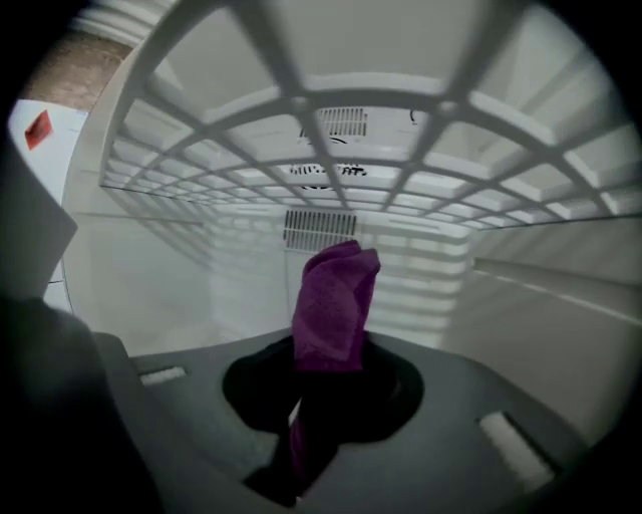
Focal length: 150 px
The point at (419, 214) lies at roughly 0.11 metres from the camera.
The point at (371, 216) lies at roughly 0.15 metres from the camera.
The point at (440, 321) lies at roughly 0.14 metres from the camera.
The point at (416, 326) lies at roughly 0.15 metres from the camera.
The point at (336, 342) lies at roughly 0.07 metres from the camera.
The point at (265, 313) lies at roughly 0.19 metres from the camera.
